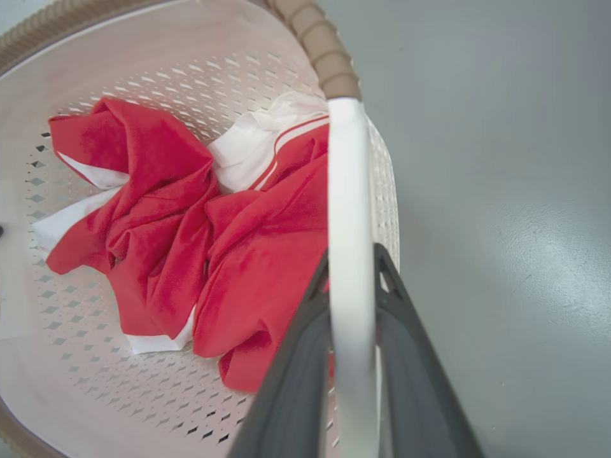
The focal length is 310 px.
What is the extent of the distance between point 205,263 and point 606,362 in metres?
0.40

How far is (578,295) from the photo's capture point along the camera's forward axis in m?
0.29

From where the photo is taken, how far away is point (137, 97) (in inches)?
8.91

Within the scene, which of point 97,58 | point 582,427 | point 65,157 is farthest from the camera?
point 582,427

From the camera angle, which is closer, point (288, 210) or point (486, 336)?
point (288, 210)

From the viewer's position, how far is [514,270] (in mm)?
277

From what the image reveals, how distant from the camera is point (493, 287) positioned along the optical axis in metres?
0.28

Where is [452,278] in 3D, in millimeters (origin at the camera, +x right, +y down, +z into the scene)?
(144, 48, 290)

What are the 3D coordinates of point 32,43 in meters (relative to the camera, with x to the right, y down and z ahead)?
(-0.145, -0.099, 0.173)

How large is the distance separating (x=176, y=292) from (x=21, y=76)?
0.537 feet

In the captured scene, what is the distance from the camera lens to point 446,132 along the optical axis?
283 millimetres

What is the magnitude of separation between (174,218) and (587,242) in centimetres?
39.8

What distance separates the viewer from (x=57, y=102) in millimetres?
221

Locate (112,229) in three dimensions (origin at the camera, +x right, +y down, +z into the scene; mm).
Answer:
(-140, 0, 243)

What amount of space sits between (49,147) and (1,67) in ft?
0.24

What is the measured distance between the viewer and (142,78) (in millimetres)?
211

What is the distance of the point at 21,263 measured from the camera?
25.5cm

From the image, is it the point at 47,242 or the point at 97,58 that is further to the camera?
the point at 47,242

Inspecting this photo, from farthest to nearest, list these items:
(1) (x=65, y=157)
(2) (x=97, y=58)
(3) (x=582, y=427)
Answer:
(3) (x=582, y=427) > (1) (x=65, y=157) > (2) (x=97, y=58)

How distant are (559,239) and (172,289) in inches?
14.95

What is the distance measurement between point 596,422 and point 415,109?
0.38 m

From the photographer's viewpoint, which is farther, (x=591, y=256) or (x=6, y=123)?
(x=591, y=256)

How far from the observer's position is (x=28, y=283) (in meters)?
0.26
